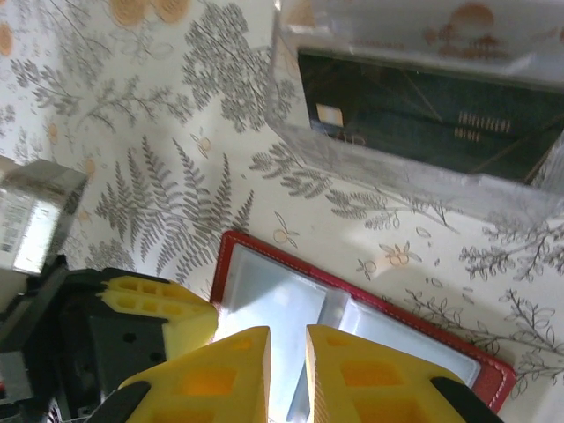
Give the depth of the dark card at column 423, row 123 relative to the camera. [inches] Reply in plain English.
The camera sees the dark card at column 423, row 123 at a depth of 4.7 in.
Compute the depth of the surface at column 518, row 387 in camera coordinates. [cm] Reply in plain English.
The distance from the camera to the surface at column 518, row 387 is 14.5 cm.
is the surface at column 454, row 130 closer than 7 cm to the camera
no
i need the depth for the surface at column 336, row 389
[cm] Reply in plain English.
The range from the camera to the surface at column 336, row 389 is 6.0 cm.
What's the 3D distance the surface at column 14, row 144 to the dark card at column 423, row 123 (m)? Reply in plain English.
The direct distance between the surface at column 14, row 144 and the dark card at column 423, row 123 works out to 0.380 m.
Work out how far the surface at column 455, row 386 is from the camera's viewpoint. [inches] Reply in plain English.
Measured from the camera, the surface at column 455, row 386 is 2.4 in away.
